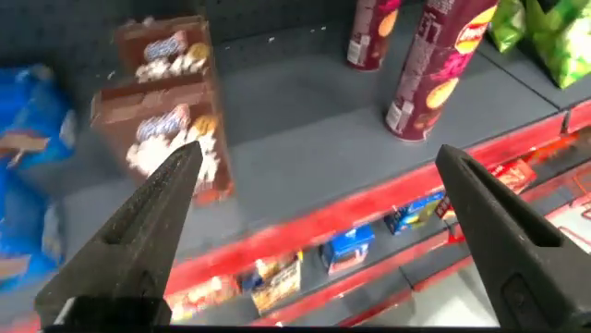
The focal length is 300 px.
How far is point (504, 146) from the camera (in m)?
0.445
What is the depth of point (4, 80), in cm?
32.4
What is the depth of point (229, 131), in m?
0.410
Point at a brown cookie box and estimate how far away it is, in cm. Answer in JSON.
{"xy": [152, 116], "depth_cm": 23.3}
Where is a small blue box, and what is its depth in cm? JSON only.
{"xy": [343, 252], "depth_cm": 62.7}
